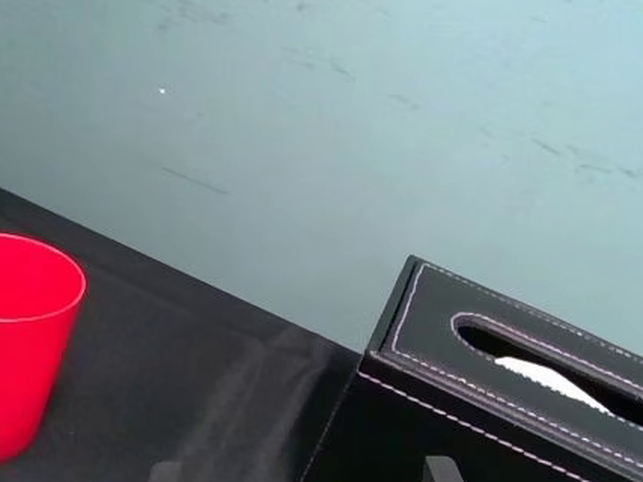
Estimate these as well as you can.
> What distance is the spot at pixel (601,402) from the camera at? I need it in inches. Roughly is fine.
I'd estimate 12 in.
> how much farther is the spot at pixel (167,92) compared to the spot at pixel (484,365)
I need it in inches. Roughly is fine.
Close to 17 in.
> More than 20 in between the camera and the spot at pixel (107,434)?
no
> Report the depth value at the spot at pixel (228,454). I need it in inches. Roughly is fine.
11 in.
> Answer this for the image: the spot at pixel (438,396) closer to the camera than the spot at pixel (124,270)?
yes
